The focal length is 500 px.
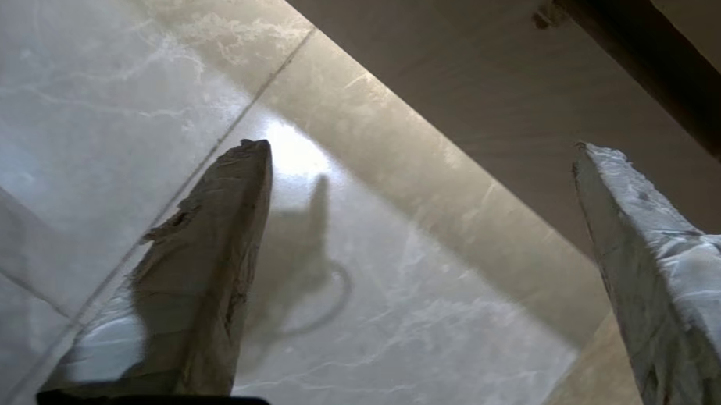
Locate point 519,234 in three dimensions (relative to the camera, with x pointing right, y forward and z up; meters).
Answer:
(0.222, 0.689, -0.044)

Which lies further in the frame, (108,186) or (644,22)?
(108,186)

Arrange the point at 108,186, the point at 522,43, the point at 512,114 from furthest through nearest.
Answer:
the point at 108,186, the point at 512,114, the point at 522,43

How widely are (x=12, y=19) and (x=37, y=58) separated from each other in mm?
49

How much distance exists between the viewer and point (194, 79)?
603mm

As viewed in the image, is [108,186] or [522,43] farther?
[108,186]

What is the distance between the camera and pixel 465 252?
678 mm

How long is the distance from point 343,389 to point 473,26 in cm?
54.9

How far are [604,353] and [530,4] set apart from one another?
2.066ft

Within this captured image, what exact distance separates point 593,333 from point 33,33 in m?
0.817

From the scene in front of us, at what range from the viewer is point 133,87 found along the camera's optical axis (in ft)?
1.945

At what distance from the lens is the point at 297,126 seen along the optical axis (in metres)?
0.627

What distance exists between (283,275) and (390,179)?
0.599 ft

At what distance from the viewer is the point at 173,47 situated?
1.956 ft

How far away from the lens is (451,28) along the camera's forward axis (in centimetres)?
24.2

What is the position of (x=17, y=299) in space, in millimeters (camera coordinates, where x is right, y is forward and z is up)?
(-393, 592, -111)

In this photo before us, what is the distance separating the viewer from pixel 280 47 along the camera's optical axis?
0.616 metres

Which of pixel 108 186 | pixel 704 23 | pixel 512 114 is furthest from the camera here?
pixel 108 186

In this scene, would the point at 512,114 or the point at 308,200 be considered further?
the point at 308,200

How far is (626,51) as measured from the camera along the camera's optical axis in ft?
0.605

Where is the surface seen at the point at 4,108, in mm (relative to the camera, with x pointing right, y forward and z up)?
(-399, 573, 106)

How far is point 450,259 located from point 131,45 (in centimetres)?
47.5

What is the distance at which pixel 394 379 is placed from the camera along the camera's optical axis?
2.204 ft
